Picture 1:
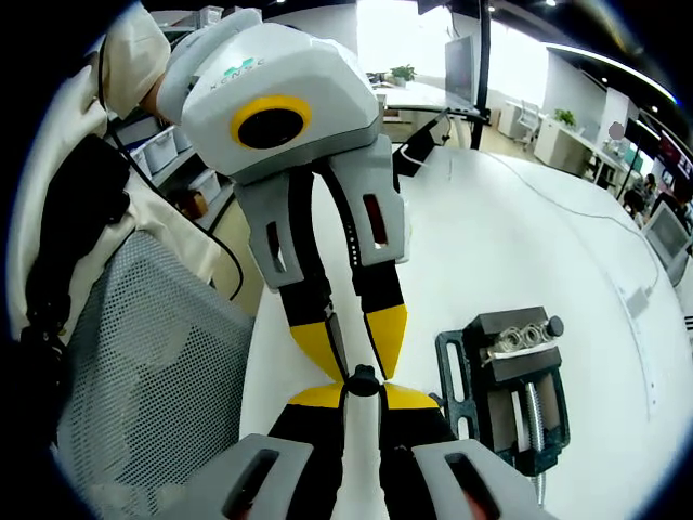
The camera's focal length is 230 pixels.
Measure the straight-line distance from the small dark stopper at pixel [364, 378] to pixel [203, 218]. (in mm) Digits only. 1916
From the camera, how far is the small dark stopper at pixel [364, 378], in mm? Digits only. 117
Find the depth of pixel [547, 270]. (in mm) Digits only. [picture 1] 248
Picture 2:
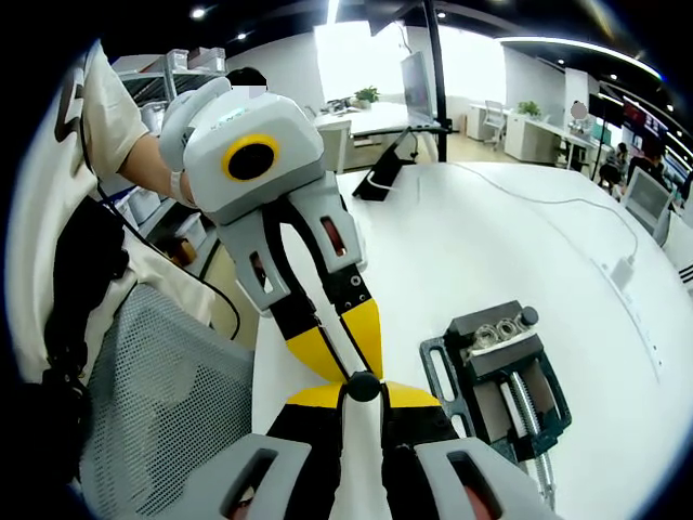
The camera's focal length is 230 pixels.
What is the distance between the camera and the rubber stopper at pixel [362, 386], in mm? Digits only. 116
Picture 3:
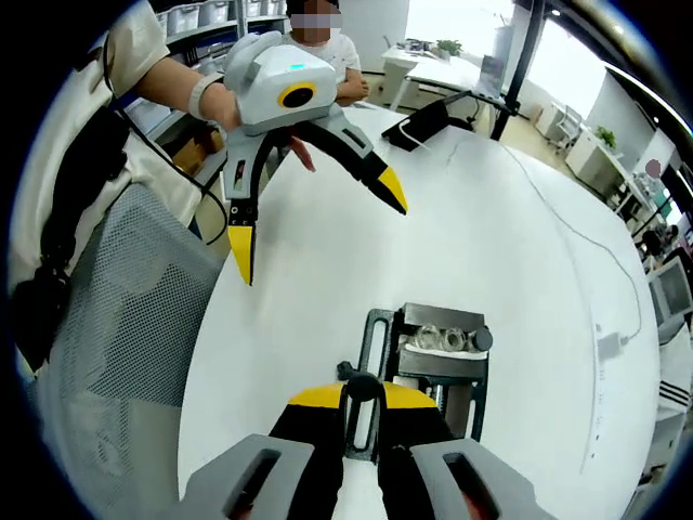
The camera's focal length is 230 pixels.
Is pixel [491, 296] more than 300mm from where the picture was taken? No.
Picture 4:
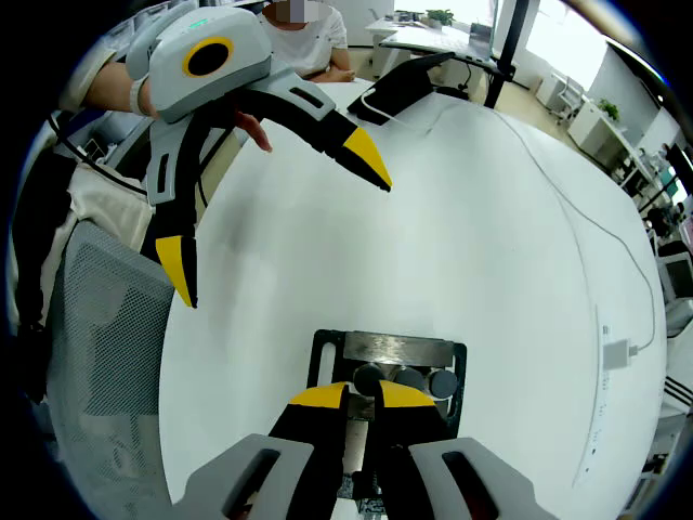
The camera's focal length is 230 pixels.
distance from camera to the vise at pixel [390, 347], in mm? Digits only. 151
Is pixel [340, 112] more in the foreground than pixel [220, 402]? No.
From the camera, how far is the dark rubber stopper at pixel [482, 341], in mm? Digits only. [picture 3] 159
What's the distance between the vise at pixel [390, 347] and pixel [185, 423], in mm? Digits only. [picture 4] 234
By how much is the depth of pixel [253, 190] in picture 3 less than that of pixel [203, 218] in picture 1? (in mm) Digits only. 1331
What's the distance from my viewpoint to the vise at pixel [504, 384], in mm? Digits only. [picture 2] 171
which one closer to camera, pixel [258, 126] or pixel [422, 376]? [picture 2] pixel [258, 126]
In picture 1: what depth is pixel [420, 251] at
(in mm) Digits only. 278
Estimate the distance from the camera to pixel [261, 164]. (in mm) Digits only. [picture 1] 85
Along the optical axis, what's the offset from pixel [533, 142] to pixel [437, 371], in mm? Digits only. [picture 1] -2422
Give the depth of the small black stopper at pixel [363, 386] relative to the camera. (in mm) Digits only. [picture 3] 116
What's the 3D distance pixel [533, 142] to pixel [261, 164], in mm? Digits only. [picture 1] 4579
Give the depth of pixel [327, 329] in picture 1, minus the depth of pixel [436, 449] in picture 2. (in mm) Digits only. 66
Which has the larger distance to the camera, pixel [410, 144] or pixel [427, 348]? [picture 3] pixel [410, 144]
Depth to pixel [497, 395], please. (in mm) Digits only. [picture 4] 172
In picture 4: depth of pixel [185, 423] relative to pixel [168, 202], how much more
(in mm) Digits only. 56
